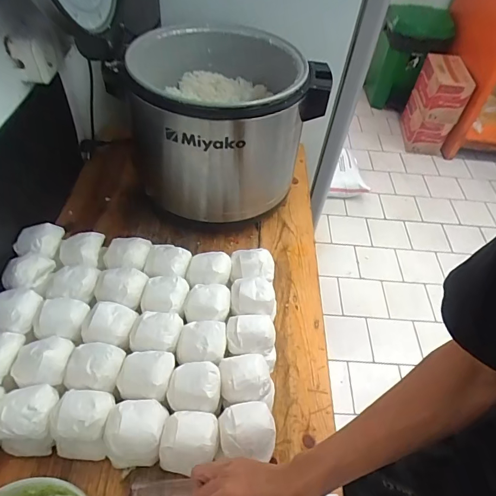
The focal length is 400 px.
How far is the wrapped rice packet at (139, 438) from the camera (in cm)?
57.1
